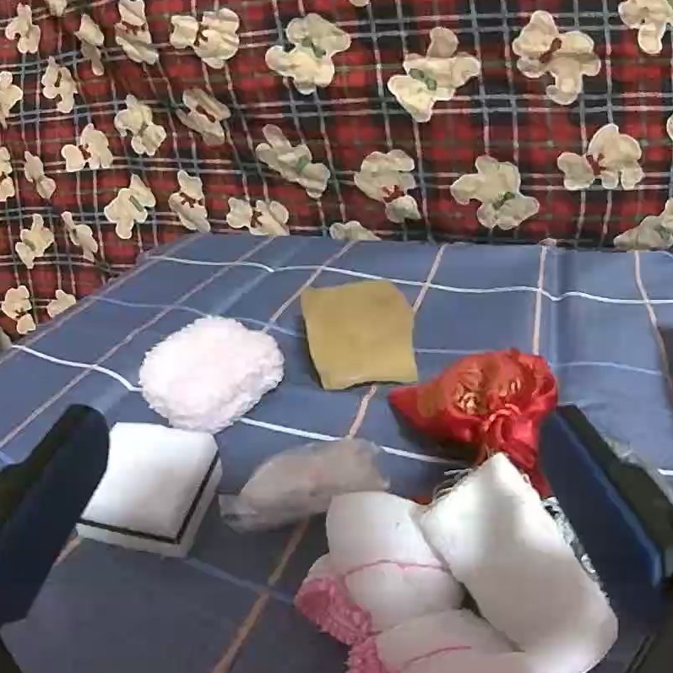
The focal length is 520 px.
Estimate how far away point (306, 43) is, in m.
0.423
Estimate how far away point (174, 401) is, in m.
0.255
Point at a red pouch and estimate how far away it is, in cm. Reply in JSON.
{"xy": [479, 400], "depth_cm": 20.1}
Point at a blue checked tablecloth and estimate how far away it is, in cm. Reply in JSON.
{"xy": [182, 656], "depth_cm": 14.0}
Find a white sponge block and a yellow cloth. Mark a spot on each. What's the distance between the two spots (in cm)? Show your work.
White sponge block: at (154, 485), depth ≈ 19.6 cm
Yellow cloth: at (357, 332), depth ≈ 27.7 cm
Offset across the image ≈ 10.6 cm
Depth offset = 27.7 - 19.6 = 8.1 cm
Total distance = √(offset across the image² + depth offset²) = √(10.6² + 8.1²) = 13.3 cm
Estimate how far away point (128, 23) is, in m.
0.463
